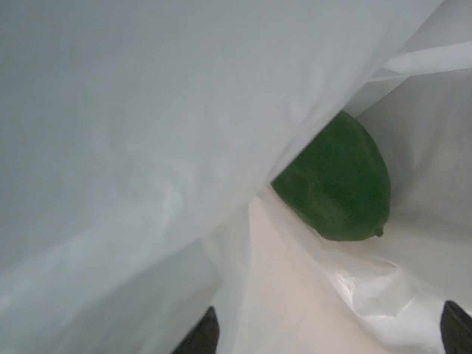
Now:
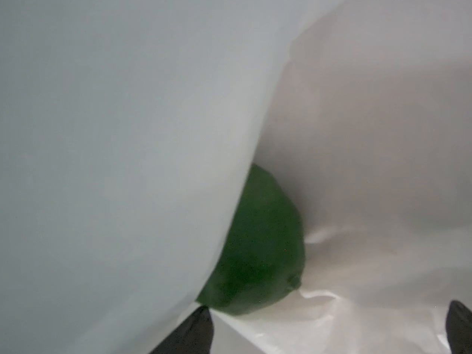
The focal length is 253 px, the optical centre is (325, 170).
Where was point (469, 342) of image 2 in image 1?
on the gripper
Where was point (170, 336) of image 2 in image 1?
on the gripper
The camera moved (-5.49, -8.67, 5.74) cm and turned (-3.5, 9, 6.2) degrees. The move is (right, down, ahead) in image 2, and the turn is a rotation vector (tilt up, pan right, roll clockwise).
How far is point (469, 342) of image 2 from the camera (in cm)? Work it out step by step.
Same point in image 1: it moves with the camera, so can't triangulate
Depth ~ 7.7 cm
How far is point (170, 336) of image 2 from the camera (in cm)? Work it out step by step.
Same point in image 1: it moves with the camera, so can't triangulate
Depth ~ 7.6 cm
